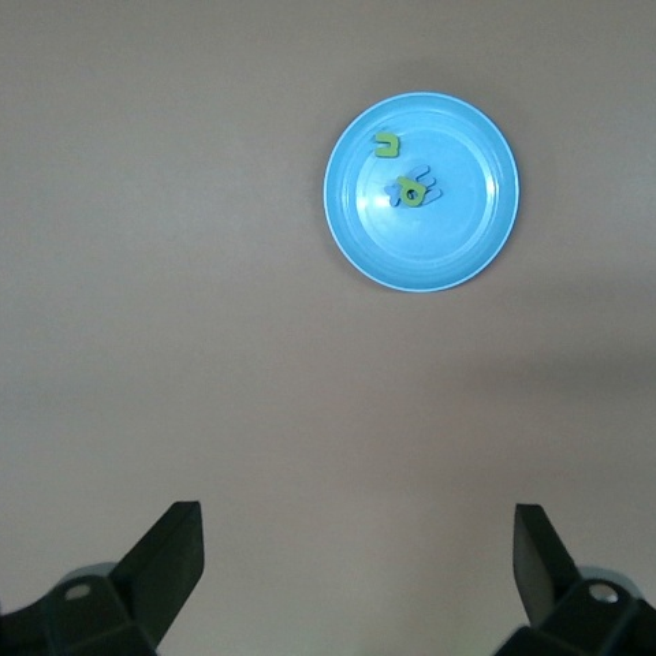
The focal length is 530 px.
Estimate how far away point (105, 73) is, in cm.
55.9
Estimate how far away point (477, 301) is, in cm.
58.0
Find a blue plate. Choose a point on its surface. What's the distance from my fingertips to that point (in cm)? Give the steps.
Where the fingertips would meet: pixel (357, 534), depth: about 16.4 cm
Blue plate: pixel (421, 190), depth: about 54.7 cm
Forward = object depth - fingertip depth = 54.7 - 16.4 = 38.3 cm
Right of the fingertips: about 4.2 cm
Down from the fingertips: about -21.0 cm
Distance = sqrt(forward^2 + right^2 + down^2) = sqrt(38.3^2 + 4.2^2 + (-21.0)^2) = 43.9 cm
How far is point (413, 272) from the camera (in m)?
0.57
